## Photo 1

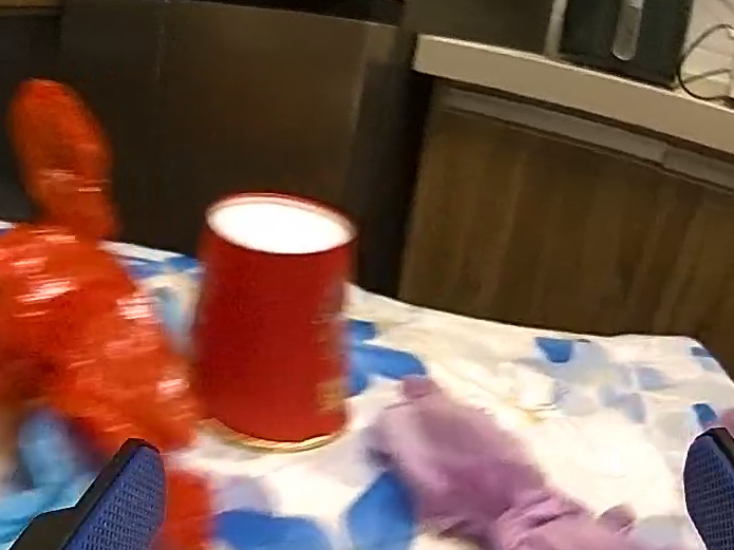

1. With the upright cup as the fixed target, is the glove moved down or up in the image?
up
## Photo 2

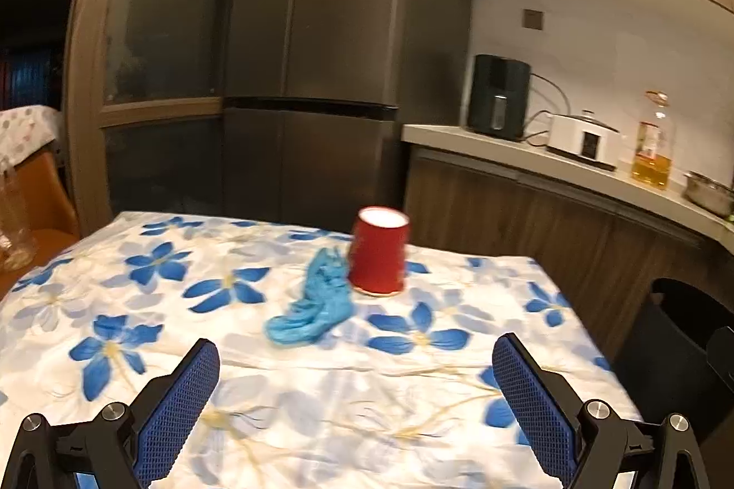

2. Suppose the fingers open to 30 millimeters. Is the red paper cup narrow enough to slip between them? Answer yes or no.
no
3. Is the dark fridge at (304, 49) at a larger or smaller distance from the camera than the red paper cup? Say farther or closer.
farther
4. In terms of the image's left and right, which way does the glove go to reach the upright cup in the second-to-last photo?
left
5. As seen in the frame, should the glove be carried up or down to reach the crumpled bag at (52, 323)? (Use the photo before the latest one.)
up
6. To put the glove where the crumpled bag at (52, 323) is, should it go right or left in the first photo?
left
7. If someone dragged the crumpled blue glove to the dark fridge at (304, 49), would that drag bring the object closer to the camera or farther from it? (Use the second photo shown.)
farther
